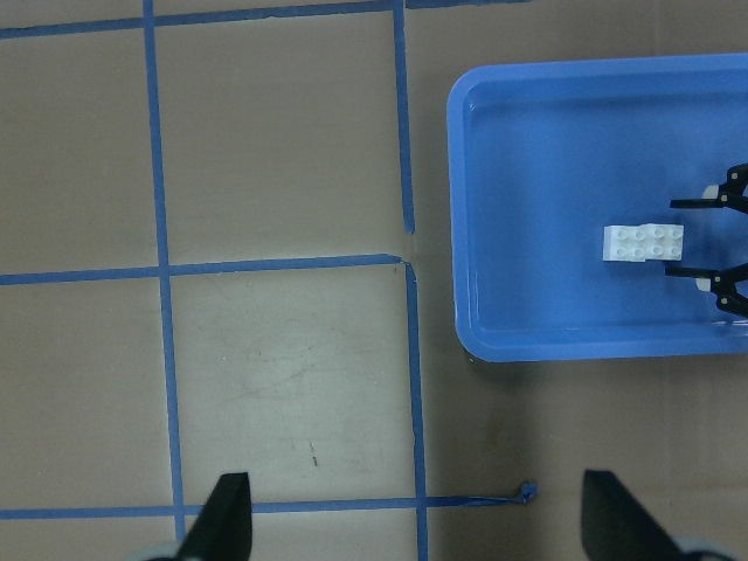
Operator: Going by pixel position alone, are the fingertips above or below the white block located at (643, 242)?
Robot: below
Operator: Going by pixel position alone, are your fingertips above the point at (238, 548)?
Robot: yes
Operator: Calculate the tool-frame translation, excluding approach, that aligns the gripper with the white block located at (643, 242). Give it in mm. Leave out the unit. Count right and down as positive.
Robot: 228, -56
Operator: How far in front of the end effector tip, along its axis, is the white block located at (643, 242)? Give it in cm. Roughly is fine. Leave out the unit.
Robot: 34
